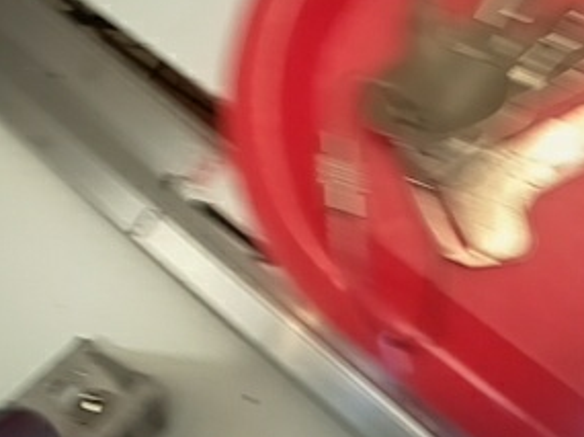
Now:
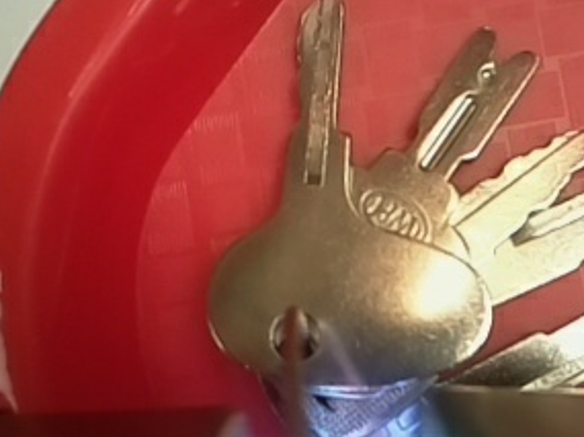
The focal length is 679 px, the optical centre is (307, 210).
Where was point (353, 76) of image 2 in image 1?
out of view
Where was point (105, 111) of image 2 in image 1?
out of view
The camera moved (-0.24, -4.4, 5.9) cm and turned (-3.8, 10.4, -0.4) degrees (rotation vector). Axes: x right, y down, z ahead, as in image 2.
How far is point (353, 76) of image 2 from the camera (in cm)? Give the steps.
In image 1: out of view, so can't triangulate
Estimated depth: about 9.2 cm
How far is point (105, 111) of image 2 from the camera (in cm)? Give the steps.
In image 1: out of view, so can't triangulate
Estimated depth: about 8.2 cm
